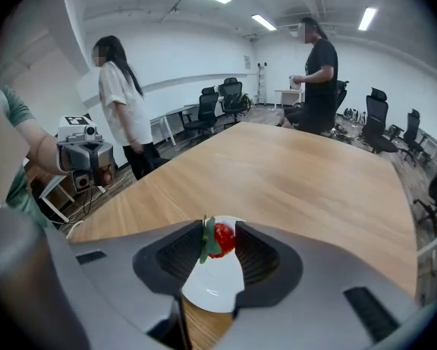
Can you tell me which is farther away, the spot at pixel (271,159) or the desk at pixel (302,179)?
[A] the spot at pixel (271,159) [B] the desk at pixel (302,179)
A
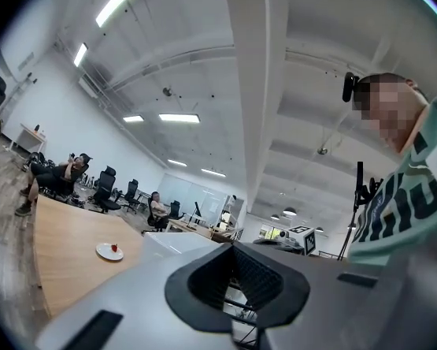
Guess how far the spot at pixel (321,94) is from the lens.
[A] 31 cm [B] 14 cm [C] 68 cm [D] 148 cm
D
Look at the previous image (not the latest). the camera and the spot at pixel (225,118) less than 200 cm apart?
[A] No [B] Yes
A
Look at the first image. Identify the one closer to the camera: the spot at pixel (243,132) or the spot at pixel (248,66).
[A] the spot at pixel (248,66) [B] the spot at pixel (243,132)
B
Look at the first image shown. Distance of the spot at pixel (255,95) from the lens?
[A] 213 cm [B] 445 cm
B
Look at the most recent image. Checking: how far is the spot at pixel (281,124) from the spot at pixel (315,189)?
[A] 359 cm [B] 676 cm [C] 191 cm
A
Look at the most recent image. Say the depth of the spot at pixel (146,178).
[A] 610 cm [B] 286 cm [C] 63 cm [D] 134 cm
A
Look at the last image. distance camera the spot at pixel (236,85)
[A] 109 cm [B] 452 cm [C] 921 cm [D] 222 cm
D
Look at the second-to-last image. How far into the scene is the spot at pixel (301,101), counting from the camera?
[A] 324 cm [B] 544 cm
A
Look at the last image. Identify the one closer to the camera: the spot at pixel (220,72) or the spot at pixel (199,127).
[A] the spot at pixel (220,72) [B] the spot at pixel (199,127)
A
